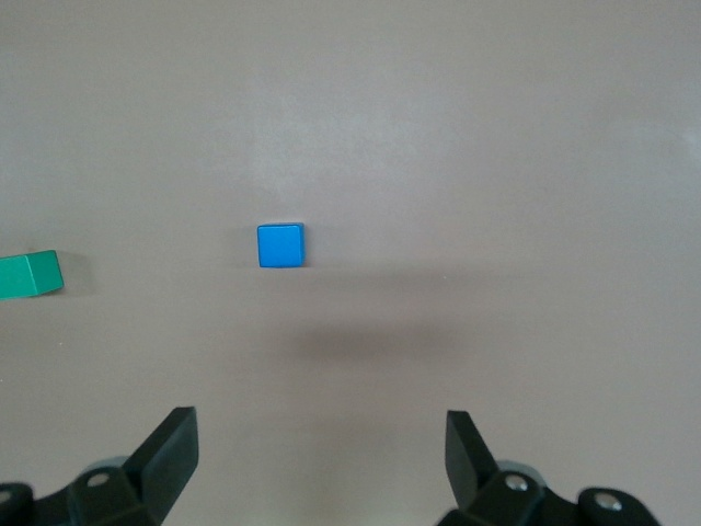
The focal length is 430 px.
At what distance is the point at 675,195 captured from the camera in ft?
1.77

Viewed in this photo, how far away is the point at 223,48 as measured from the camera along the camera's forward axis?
1.652 ft

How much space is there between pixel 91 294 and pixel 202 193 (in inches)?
7.88

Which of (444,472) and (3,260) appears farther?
(444,472)

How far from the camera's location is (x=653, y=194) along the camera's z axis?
0.54 meters

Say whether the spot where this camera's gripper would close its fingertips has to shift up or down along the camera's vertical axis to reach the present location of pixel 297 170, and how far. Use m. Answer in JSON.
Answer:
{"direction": "up", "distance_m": 0.177}

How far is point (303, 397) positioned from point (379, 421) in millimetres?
109

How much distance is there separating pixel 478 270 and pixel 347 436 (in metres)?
0.29

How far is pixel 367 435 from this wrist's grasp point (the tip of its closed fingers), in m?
0.46

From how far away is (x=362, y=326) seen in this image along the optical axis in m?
0.56

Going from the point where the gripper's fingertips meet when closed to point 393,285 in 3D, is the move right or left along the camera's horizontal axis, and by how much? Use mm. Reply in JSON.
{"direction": "right", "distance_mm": 63}

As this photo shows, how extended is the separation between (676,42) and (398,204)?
387mm

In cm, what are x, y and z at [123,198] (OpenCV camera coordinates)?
(-29.0, -8.3, 53.0)

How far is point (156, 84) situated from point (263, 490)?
1.826 ft

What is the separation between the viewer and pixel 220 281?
0.55 metres

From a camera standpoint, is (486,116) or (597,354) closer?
(486,116)

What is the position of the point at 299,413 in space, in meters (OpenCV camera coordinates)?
(-0.074, 0.204, 0.580)

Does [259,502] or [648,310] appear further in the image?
[259,502]

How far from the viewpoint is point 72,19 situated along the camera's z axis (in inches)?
19.55

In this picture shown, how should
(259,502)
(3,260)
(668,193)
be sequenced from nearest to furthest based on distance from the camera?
1. (3,260)
2. (668,193)
3. (259,502)

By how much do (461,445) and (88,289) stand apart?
0.57m

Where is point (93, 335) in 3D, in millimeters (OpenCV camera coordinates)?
(-345, 95, 559)

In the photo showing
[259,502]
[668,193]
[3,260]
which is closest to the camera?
[3,260]

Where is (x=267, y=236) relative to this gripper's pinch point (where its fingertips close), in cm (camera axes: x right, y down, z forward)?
(-8.9, -9.3, 32.9)

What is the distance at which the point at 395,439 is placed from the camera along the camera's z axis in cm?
58.8

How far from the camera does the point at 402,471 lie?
59.6cm

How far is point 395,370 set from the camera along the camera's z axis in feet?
1.88
